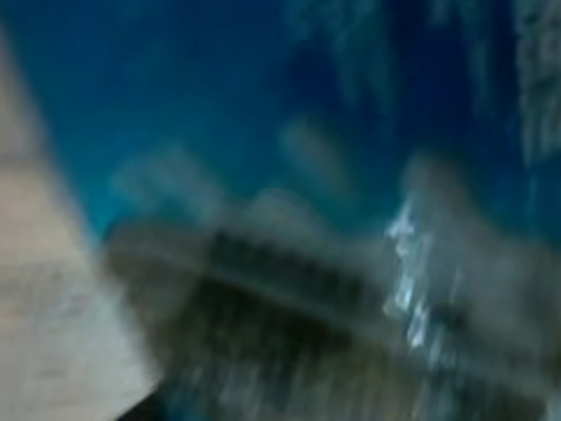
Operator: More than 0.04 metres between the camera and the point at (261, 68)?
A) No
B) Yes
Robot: B)
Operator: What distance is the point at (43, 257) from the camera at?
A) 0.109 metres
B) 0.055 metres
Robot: A)
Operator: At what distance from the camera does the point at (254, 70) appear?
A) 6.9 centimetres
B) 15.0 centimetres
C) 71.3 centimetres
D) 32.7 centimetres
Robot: A)
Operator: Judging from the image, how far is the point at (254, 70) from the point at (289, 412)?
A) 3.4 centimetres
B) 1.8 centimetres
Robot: A)
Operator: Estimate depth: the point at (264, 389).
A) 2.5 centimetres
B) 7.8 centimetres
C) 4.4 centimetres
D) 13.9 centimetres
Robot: B)
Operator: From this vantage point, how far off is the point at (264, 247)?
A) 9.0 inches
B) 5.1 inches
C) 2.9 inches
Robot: C)
